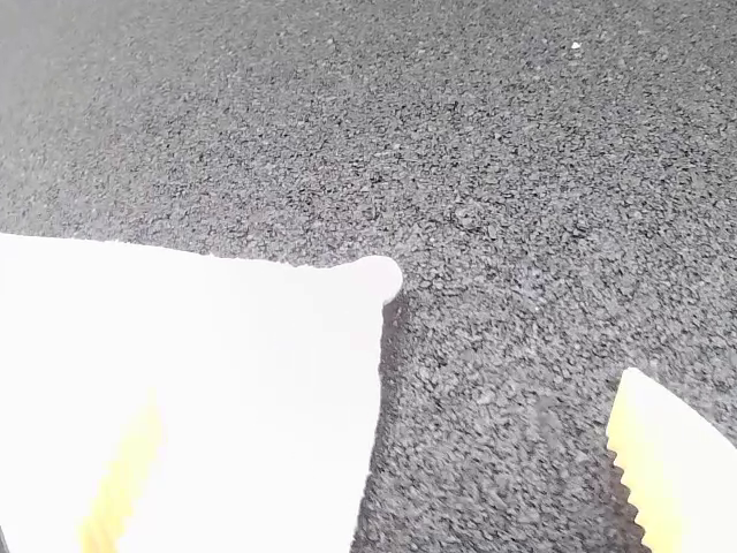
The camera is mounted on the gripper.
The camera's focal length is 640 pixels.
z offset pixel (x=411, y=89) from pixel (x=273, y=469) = 52 millimeters.
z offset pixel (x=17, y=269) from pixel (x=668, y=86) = 39 millimeters.
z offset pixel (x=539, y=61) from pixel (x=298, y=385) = 32 millimeters.
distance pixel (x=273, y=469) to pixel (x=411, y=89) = 117 millimeters.
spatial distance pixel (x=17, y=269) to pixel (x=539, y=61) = 193 millimeters.
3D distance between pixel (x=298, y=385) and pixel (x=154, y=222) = 78 millimeters.
